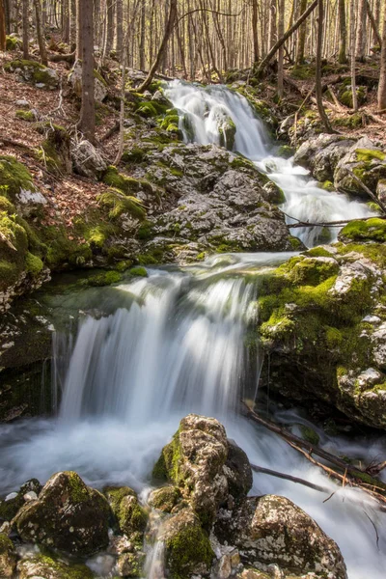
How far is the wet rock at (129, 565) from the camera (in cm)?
328.7
